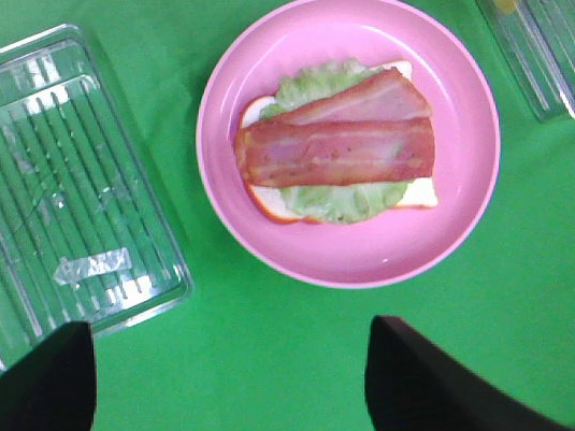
What's the horizontal offset of the bacon at <346, 152> from the tool tip in this view?
(A) right by 0.084 meters
(B) left by 0.084 meters

(A)

gripper to the plate at <389, 248>: go left or go right?
(A) left
(B) right

(B)

In the direction the gripper is pointing, how far off is the plate at <389, 248>?
(A) 0.249 meters
(B) 0.087 meters
(C) 0.147 meters

(A)

